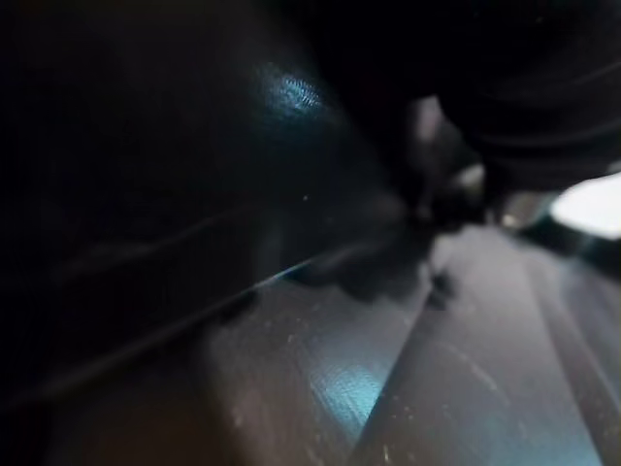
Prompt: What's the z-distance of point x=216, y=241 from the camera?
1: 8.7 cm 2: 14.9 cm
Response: 1

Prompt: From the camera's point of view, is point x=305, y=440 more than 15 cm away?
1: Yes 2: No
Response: 2

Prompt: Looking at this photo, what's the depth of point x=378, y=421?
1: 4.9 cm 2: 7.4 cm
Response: 2

